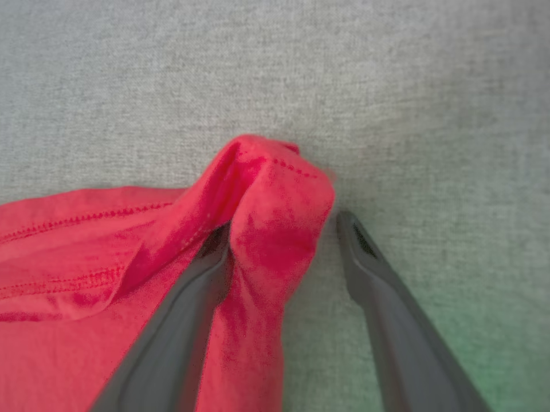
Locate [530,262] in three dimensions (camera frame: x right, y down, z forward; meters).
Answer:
(0.082, 0.018, 0.085)

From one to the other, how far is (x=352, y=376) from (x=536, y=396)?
0.196 feet

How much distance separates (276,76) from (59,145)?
110 mm

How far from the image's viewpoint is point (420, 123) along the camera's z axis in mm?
94

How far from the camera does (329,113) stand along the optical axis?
10.3 centimetres

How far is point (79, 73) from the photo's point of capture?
13.3 centimetres

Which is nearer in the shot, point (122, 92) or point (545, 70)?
point (545, 70)

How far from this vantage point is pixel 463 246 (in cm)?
9.0

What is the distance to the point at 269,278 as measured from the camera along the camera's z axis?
0.09 m

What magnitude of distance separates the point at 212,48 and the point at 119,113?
0.169 feet

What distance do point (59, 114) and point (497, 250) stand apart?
0.636ft

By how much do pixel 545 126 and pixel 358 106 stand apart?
0.197ft

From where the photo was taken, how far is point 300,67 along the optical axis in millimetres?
106

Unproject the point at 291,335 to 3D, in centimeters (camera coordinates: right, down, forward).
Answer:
(0.6, 4.6, 9.8)

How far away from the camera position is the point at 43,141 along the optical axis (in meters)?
0.14

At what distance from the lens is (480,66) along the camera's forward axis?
0.292 feet

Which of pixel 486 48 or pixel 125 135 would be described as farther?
pixel 125 135

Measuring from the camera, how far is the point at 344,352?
97 mm

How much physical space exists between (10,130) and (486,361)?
23.5 centimetres

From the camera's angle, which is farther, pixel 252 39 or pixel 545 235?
pixel 252 39

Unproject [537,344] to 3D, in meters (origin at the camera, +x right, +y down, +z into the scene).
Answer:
(0.084, 0.045, 0.084)
